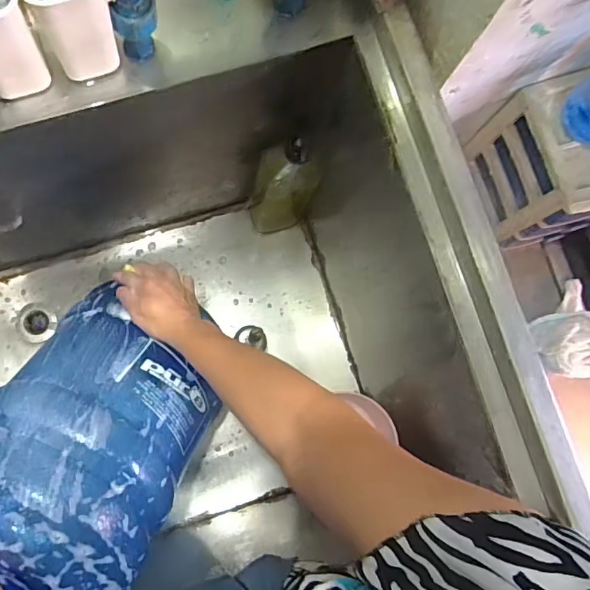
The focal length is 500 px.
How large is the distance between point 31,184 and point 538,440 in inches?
33.64

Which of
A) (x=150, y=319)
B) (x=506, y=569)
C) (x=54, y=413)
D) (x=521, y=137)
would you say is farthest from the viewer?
(x=521, y=137)

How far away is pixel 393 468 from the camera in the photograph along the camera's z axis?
1.091 ft

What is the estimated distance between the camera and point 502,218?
761 millimetres

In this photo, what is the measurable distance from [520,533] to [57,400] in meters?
0.437

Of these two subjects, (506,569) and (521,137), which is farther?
(521,137)

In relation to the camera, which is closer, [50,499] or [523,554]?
[523,554]

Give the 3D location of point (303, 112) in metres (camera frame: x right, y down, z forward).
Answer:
(0.005, -0.222, 0.656)

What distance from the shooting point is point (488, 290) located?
0.507 metres

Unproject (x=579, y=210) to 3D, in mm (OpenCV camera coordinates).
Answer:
(327, -93, 647)

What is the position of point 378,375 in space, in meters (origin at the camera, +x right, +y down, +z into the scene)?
(0.160, 0.166, 1.002)

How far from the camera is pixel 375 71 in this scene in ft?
1.865

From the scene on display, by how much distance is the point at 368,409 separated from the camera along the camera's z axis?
2.333ft

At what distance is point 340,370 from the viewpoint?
0.881 meters

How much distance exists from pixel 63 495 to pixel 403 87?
0.530m

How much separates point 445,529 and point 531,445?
0.307 m

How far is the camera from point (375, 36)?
56.5 cm

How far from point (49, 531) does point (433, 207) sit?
0.490m

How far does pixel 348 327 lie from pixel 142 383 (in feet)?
1.889

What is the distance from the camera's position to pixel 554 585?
0.206 m

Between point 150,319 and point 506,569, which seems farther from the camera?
point 150,319

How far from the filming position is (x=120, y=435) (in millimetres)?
493

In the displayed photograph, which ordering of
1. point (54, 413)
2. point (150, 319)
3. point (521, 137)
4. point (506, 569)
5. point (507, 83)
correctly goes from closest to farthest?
point (506, 569) → point (54, 413) → point (150, 319) → point (507, 83) → point (521, 137)
